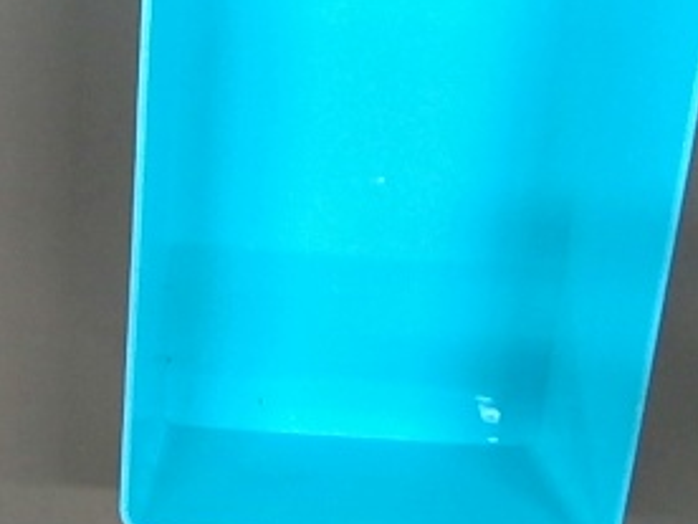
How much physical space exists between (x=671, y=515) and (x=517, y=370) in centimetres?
12.8

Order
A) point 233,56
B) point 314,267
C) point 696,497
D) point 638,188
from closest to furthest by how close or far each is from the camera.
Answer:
point 638,188 → point 233,56 → point 314,267 → point 696,497

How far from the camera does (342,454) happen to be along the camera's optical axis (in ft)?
1.776

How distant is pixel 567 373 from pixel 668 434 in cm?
8.5

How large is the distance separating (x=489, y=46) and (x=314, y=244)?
5.37 inches

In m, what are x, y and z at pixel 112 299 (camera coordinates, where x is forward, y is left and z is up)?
(0.520, 0.128, -0.020)

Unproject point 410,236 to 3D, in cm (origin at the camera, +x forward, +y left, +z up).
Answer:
(53.0, -3.2, 1.4)

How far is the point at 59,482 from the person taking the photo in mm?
546

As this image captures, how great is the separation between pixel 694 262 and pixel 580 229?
7.3 centimetres

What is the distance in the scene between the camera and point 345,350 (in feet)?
1.787

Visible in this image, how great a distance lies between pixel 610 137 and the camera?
0.491m

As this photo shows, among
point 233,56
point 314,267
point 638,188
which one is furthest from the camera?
point 314,267

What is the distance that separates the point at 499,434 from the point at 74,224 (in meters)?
0.263

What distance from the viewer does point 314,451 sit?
54.1 centimetres

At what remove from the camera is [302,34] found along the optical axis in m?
0.494

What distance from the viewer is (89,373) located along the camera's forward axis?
530 mm

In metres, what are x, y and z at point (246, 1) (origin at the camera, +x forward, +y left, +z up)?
(0.486, 0.052, 0.131)

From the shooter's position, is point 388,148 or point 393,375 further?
point 393,375

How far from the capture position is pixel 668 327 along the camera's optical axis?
1.823 feet

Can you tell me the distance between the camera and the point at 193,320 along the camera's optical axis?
53.1 centimetres

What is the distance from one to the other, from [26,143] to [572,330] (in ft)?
0.990

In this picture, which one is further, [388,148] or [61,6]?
[388,148]
